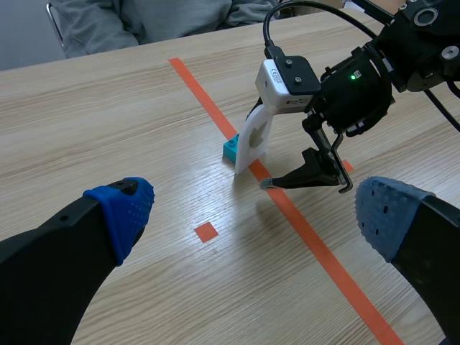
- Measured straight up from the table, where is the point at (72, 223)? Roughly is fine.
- Its height is 222 mm.
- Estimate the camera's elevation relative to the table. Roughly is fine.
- It's 293 mm up.
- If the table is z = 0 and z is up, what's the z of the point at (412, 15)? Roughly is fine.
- Its height is 199 mm.
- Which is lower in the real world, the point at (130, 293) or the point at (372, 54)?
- The point at (130, 293) is lower.
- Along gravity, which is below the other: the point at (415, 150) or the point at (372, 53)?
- The point at (415, 150) is lower.
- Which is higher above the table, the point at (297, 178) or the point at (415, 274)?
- It's the point at (415, 274).
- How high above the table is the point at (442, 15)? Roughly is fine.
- Its height is 207 mm.
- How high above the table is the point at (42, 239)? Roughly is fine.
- It's 229 mm up.
